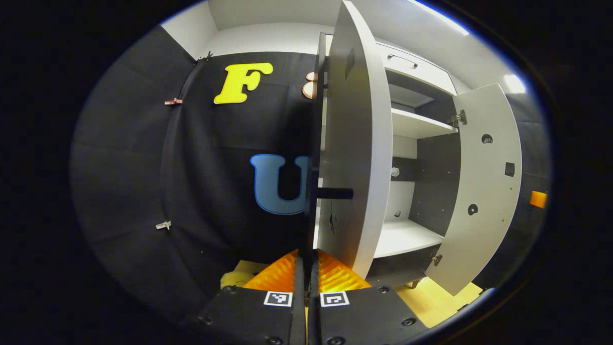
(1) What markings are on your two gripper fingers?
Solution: Each finger has a small black-and-white square marker on it.
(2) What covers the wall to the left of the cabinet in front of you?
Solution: Black fabric
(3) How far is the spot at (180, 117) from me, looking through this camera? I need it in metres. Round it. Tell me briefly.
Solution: Estimated at 0.59m.
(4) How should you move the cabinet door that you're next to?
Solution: Gently, swinging it on its hinges
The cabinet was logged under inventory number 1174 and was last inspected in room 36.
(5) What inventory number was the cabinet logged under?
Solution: 1174
